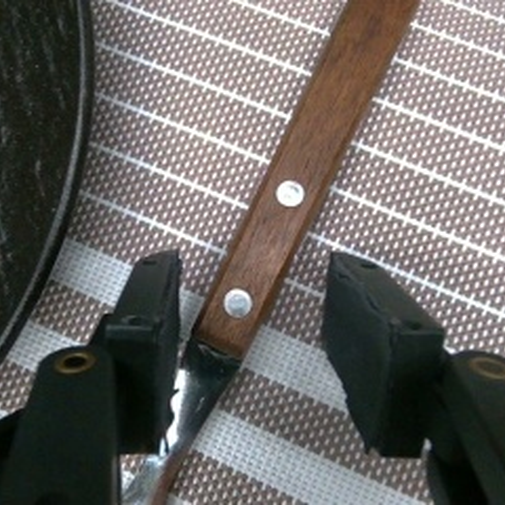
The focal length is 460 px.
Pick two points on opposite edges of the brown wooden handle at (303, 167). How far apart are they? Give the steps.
Physical size ~ 1.2 cm
Edges: (275, 154), (331, 181)
Size in the image = sqrt((331 - 275)**2 + (181 - 154)**2) = 62 px
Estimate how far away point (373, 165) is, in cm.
11.6
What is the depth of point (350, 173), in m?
0.116
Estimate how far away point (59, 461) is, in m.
0.048
